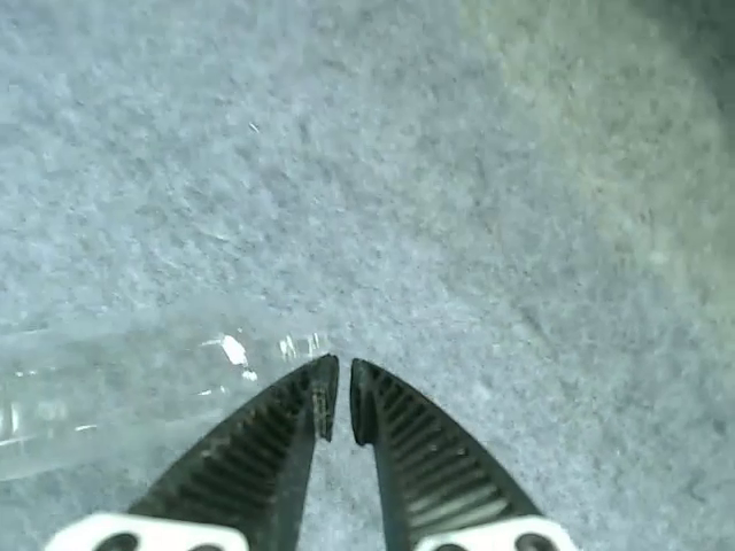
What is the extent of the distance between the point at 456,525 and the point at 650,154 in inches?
6.80

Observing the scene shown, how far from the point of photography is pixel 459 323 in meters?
0.191

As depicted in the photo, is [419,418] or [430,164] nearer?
[419,418]

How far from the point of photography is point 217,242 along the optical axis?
18.3 cm

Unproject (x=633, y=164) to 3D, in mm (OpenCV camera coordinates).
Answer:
(96, -43, 198)

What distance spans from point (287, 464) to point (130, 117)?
0.145 m

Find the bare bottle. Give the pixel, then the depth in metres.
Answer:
(105, 402), 0.178 metres

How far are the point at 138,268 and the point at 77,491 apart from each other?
7.9 cm

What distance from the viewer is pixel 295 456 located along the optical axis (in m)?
0.096

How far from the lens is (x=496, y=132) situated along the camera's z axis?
19.4cm

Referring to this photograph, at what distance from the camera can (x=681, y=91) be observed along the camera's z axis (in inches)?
7.89

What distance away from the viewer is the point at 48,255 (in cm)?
17.8

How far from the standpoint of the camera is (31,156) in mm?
178

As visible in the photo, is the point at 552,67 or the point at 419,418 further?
the point at 552,67

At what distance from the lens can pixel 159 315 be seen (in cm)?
18.1

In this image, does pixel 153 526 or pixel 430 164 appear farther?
pixel 430 164

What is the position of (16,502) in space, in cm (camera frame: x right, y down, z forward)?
(-12.4, 7.7, 17.5)

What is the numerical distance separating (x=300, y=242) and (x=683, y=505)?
175mm
